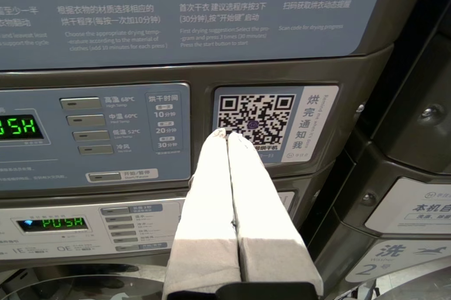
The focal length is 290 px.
**Question:** What width must the gripper clear to close on the QR code label (meters)? Tell me briefly.
**Answer:** About 0.097 m.

